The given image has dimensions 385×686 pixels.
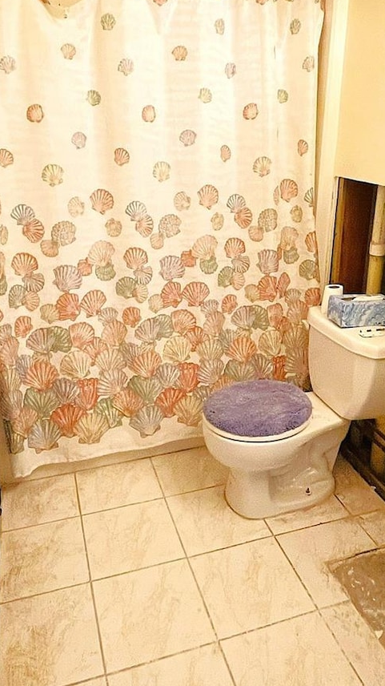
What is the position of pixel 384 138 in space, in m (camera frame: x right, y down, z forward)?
(0.66, -0.70, 1.92)

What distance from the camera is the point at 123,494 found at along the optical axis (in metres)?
2.35

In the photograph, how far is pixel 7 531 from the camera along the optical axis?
2.18 meters

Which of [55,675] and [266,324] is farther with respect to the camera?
[266,324]

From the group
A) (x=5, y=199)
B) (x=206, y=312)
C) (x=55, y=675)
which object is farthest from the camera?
(x=206, y=312)

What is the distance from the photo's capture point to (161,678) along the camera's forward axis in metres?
1.63

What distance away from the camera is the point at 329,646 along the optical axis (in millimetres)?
1700

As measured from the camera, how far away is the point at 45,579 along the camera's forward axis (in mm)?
1969

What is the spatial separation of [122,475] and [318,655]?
108 cm

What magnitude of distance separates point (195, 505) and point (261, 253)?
1.03 m

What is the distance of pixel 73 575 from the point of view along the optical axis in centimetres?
198

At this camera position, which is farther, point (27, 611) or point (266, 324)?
point (266, 324)

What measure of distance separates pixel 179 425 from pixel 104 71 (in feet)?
4.65

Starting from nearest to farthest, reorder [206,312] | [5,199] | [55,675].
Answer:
[55,675], [5,199], [206,312]

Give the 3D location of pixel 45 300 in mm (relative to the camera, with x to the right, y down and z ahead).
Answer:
(-544, -161, 2140)

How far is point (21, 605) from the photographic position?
1.88 metres

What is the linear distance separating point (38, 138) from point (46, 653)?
1613 millimetres

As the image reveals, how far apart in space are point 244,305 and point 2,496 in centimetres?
124

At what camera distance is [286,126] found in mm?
2162

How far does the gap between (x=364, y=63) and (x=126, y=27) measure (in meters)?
0.85

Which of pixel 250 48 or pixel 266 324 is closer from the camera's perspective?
pixel 250 48

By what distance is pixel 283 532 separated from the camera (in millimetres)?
2127

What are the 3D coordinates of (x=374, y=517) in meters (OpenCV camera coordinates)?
(0.69, 0.66, 2.18)
